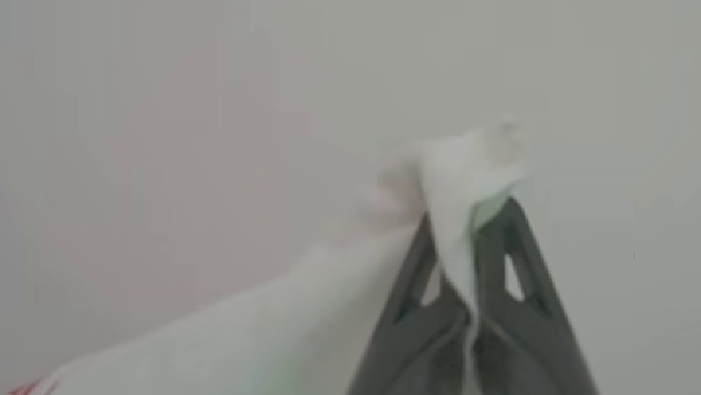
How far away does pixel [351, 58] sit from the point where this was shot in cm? 33.0 centimeters
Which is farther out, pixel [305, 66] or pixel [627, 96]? pixel [305, 66]
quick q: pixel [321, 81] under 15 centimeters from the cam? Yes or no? no
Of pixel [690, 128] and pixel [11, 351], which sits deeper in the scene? pixel [11, 351]
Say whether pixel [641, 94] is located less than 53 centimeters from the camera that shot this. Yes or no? yes
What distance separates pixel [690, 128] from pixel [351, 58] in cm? 16.7 centimeters
